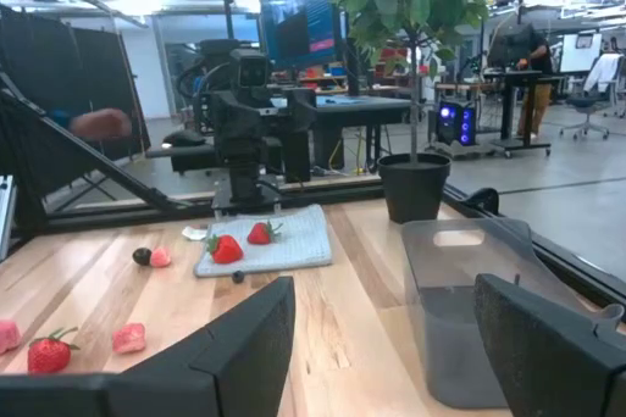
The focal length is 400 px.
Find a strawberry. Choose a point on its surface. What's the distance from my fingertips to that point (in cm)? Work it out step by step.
Where the fingertips would meet: pixel (385, 288), depth ≈ 10.9 cm
Strawberry: pixel (226, 250), depth ≈ 51.7 cm
Ahead = object depth - fingertip depth = 51.7 - 10.9 = 40.8 cm
Right of the fingertips ≈ -16.8 cm
Down from the fingertips ≈ 2.0 cm
Distance = √(ahead² + right² + down²) = √(40.8² + (-16.8)² + 2.0²) = 44.2 cm
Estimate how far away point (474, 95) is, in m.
4.592
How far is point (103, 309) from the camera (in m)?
0.450
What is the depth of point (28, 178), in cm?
64.5
